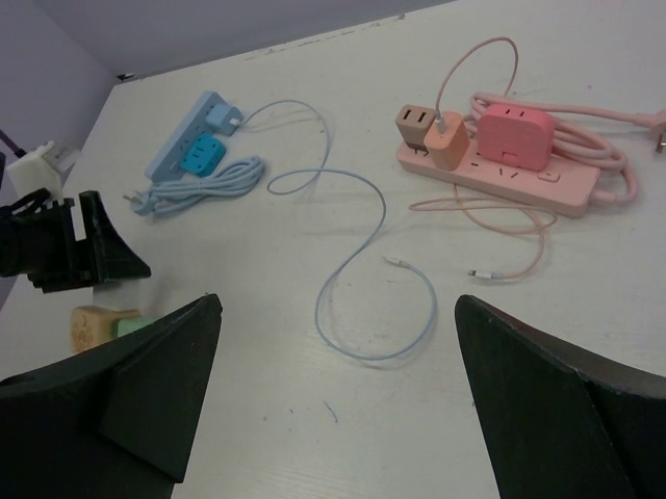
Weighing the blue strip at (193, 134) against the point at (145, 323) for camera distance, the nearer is the point at (145, 323).
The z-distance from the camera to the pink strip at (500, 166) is 40.2 centimetres.
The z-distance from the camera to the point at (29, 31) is 76.7 centimetres.
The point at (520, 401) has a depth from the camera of 9.6 centimetres.
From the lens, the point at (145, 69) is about 87.6 centimetres away.
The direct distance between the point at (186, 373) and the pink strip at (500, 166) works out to 36.9 centimetres.
